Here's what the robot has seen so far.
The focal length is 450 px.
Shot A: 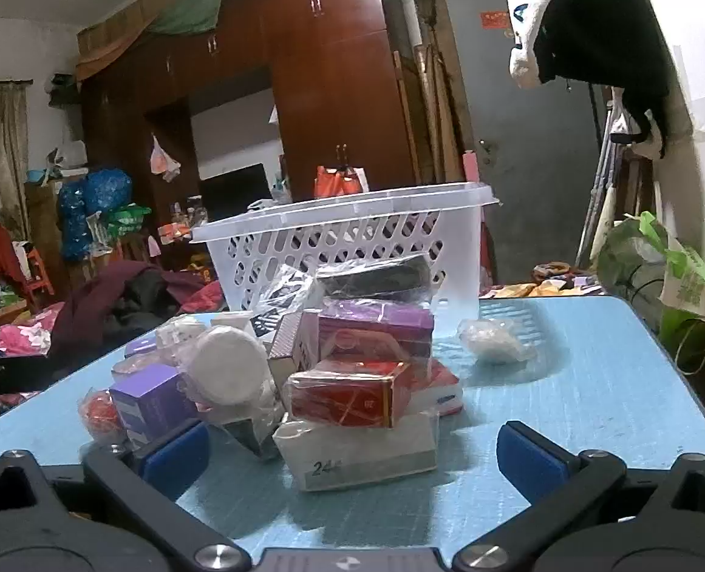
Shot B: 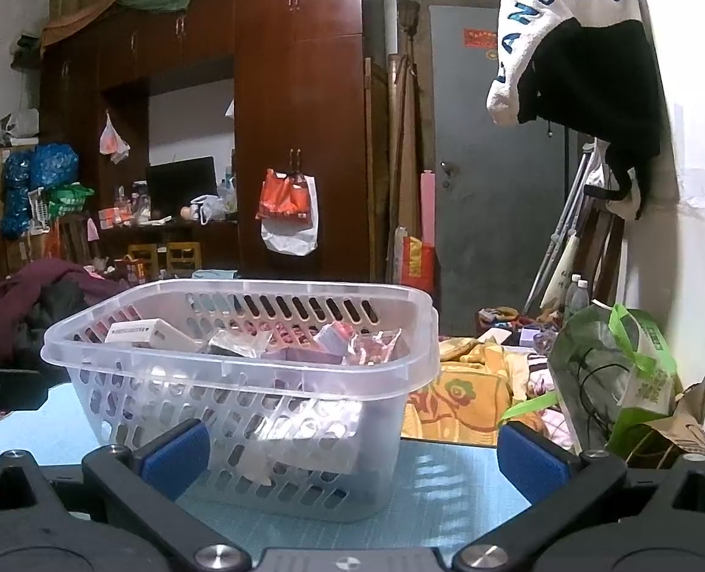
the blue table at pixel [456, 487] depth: 0.32 metres
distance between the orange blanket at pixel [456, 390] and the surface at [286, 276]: 1.77 metres
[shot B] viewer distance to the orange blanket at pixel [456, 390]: 0.87 metres
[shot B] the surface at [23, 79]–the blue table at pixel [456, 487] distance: 4.29 metres
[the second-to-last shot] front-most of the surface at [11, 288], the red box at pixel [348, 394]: the red box at pixel [348, 394]
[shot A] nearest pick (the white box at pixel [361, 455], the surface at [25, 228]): the white box at pixel [361, 455]
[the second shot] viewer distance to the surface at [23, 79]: 2.82 metres
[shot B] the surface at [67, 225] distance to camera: 2.62 metres
